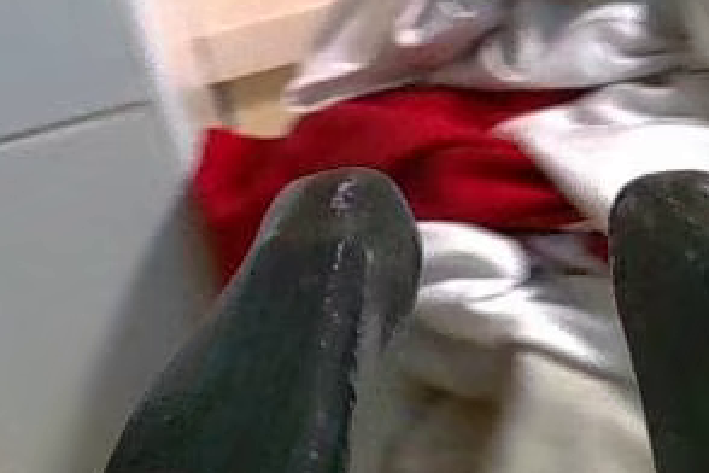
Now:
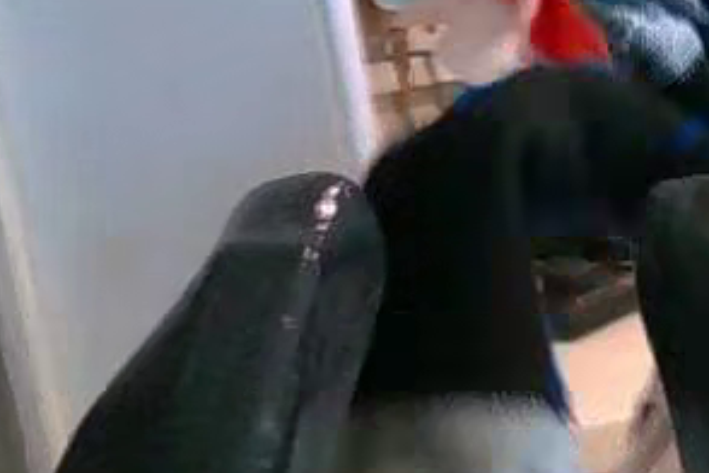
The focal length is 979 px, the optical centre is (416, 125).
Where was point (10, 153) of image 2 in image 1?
out of view
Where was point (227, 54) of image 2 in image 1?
out of view
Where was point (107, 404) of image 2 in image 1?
on the gripper
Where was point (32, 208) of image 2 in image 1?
out of view
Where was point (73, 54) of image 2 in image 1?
out of view
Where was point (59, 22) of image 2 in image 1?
out of view
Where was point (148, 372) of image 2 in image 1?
on the gripper
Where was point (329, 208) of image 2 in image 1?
on the gripper
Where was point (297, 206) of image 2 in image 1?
on the gripper
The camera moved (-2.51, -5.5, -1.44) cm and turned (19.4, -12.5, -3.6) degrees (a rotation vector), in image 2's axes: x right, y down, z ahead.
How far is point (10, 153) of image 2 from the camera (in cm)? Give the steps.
Match in image 1: out of view, so can't triangulate
Estimated depth ≈ 36.2 cm
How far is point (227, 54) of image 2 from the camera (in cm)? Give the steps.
Match in image 1: out of view, so can't triangulate
Estimated depth ≈ 36.6 cm
